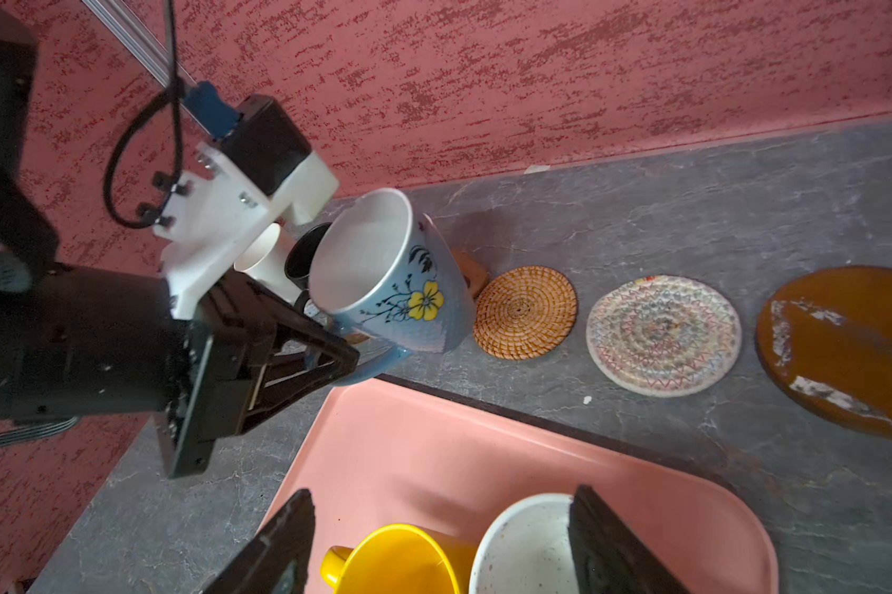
<question>Before grasping the blue mug at (402, 296), what lateral and vertical alignment move is needed?</question>
<answer>1.6cm to the left, 0.5cm up</answer>
<question>What's the left-right and up-down distance between where the gripper is pointing and the white mug at (522, 565)?</question>
<answer>5.6cm to the right, 14.8cm down</answer>
<question>How far away is the tray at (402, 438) from the hand's fingertips?</question>
<answer>26.5cm</answer>
<question>How far do I need to slide sideways to line up with the yellow mug at (397, 581)?</question>
<answer>2.4cm to the left</answer>
<question>Tell me the sideways distance I'd have to cover to line up with the wicker coaster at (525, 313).</question>
<answer>9.3cm to the right</answer>
